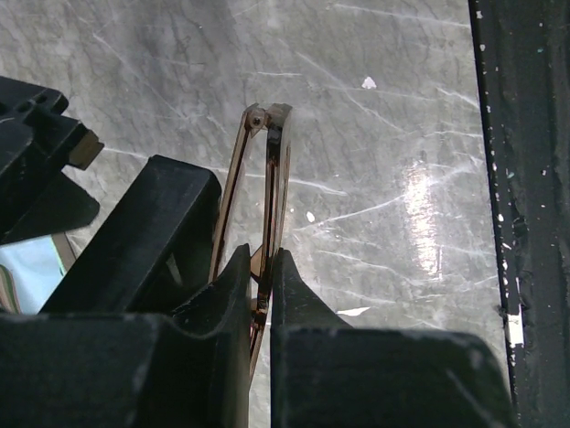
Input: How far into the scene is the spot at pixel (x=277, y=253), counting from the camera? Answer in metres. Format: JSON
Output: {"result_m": 0.136}
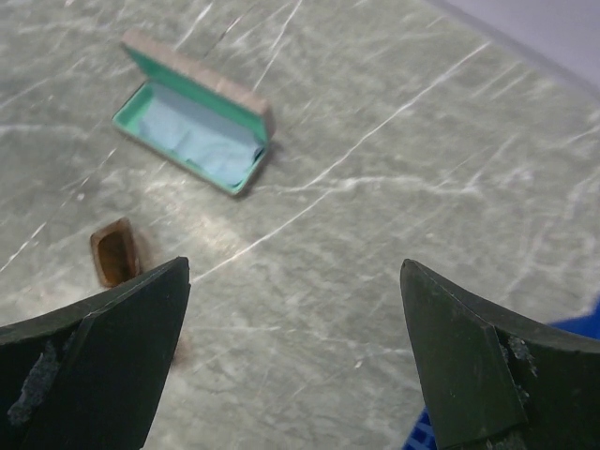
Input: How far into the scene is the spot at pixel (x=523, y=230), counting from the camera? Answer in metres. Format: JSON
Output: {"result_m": 0.403}
